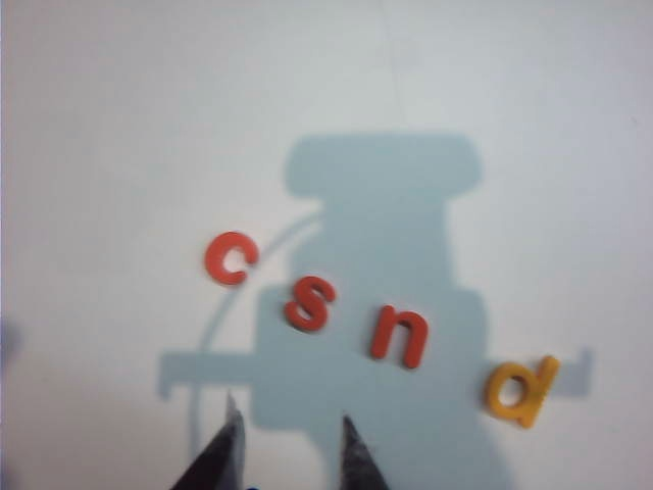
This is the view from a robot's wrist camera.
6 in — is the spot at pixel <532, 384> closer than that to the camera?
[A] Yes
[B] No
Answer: B
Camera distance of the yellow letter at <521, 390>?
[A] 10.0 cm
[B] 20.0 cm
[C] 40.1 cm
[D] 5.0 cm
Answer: B
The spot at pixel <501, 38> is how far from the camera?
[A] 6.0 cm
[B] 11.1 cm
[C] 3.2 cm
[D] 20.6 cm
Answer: D
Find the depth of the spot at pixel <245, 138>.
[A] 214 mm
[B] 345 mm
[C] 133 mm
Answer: A
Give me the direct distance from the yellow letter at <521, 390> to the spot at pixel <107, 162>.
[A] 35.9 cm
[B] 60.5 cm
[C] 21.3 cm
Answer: C
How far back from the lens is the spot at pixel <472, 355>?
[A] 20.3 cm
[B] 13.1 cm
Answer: A
